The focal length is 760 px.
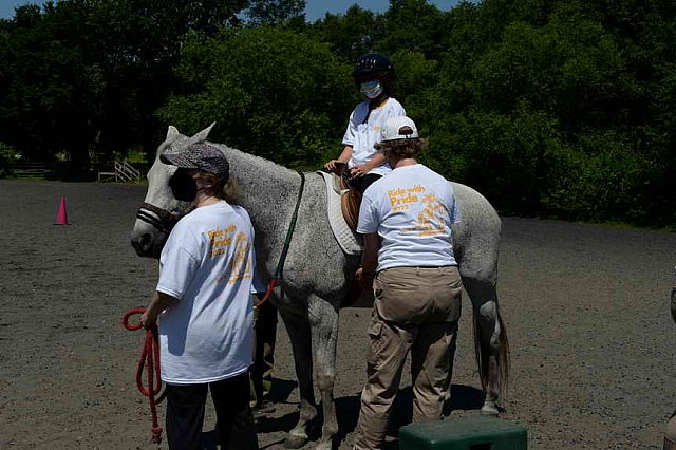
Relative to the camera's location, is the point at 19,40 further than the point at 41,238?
Yes

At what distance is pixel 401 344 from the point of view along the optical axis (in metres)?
4.21

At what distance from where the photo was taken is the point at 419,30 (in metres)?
57.6

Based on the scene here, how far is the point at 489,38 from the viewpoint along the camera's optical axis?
33.0 m

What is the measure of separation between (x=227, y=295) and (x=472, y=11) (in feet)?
139

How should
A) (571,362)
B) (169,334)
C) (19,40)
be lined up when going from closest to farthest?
(169,334)
(571,362)
(19,40)

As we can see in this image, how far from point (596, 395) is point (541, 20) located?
29.5m

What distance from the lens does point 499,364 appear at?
6203 millimetres

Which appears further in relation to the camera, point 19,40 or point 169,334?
point 19,40

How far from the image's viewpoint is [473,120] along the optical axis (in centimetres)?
2706

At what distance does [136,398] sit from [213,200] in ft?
10.3

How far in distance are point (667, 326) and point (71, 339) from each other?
23.4ft

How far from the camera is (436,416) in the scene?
4.22m

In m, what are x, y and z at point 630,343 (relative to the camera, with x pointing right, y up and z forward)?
(3.30, -1.34, 8.55)

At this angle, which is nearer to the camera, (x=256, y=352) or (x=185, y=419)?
(x=185, y=419)

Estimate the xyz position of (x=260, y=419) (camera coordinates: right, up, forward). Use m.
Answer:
(-0.61, -1.54, 5.98)

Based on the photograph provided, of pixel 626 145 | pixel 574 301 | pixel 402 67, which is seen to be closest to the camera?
pixel 574 301

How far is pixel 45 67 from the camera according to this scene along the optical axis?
49.9 meters

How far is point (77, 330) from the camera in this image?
8.83 m

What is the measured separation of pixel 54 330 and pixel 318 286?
497cm

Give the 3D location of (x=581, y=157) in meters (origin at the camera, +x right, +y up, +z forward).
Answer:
(8.13, 2.24, 25.25)

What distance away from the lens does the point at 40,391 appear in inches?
255

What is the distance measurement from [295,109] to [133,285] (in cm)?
2444
